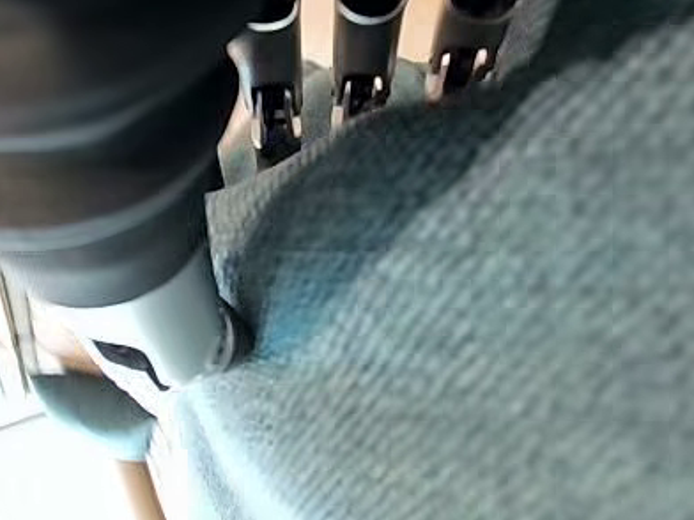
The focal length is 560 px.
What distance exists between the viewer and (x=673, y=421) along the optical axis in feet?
0.222

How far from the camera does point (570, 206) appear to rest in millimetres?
71

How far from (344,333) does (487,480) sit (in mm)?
27

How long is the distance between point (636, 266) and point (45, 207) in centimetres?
6.6

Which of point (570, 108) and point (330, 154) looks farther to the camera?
point (330, 154)

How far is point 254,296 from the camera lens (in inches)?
3.82

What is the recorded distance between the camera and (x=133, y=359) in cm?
8.7

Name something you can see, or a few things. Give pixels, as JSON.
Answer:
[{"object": "teal fabric", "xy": [501, 381]}]

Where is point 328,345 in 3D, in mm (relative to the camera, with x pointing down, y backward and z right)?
(14, -90, -3)

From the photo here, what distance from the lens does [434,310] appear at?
81 millimetres

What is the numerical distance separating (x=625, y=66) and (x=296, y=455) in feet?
0.235

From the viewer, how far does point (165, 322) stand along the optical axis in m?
0.083

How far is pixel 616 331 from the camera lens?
0.070 meters

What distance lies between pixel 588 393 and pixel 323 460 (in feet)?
0.134

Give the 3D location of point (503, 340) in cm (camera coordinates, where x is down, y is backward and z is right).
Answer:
(1.0, -7.7, 2.0)

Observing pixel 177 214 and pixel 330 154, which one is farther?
pixel 330 154

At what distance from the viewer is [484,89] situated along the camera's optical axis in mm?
78
